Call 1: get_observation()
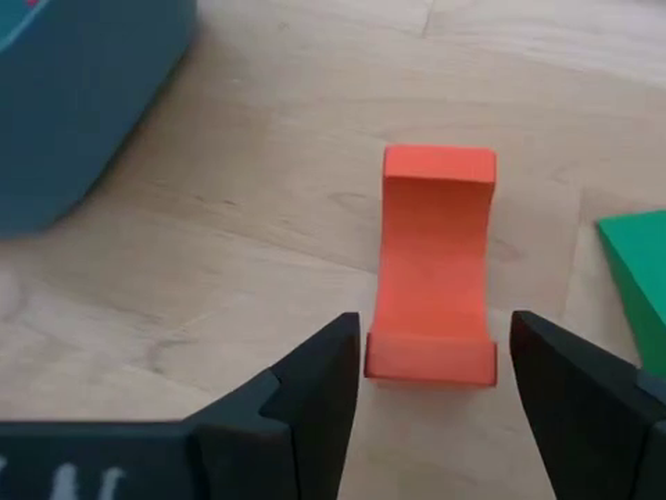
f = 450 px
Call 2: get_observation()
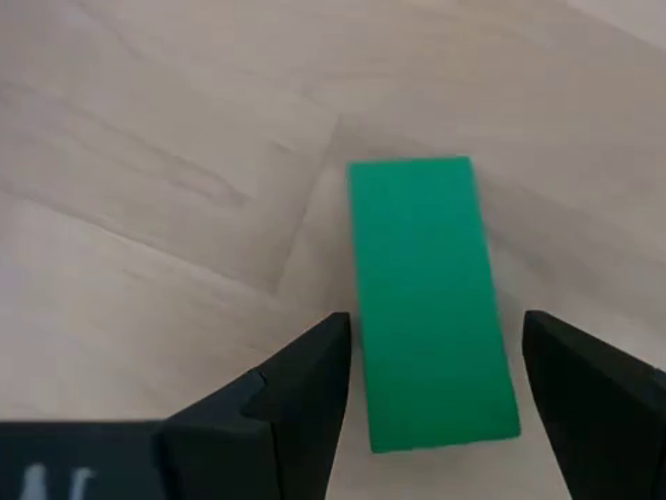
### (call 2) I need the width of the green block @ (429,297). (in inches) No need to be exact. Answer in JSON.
{"result_in": 1}

